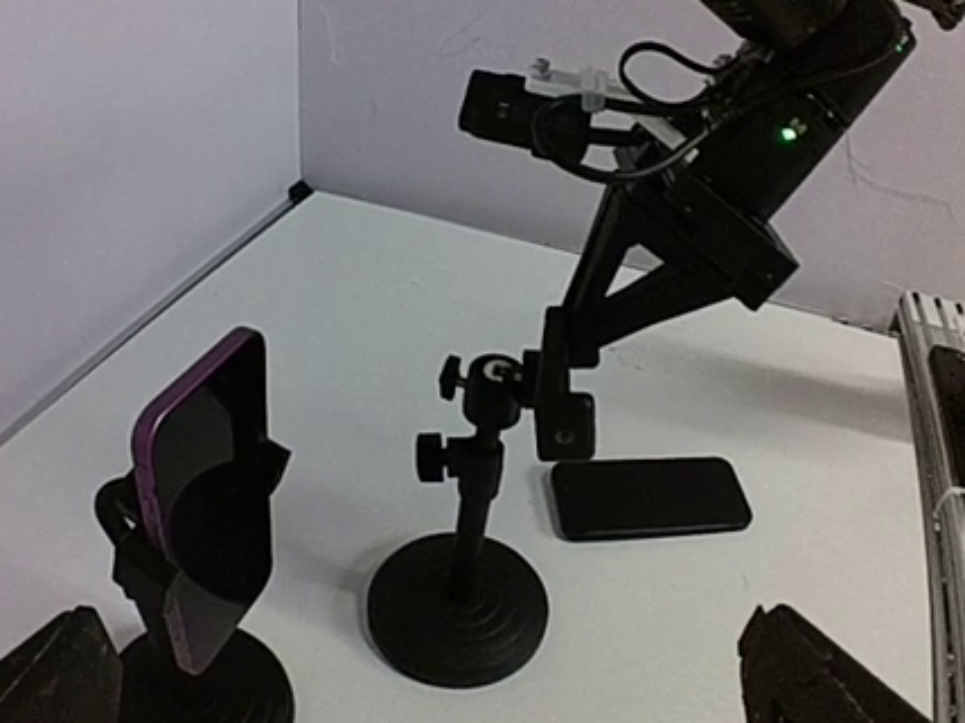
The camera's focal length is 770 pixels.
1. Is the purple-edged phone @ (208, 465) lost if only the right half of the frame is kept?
yes
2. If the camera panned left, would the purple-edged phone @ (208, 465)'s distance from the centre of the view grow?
no
